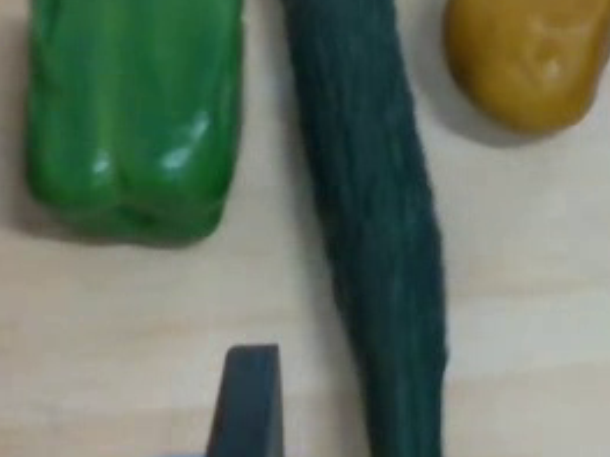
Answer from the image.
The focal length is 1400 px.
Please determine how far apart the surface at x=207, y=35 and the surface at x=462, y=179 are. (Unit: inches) Roughly 4.0 in
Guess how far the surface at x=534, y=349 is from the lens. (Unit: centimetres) Roughly 43.4 cm
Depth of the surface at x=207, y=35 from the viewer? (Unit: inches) Roughly 16.0 in
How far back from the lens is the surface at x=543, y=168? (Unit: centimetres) Roughly 45.5 cm
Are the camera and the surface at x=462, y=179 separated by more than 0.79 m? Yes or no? No
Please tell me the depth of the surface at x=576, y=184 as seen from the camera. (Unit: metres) Roughly 0.453 m
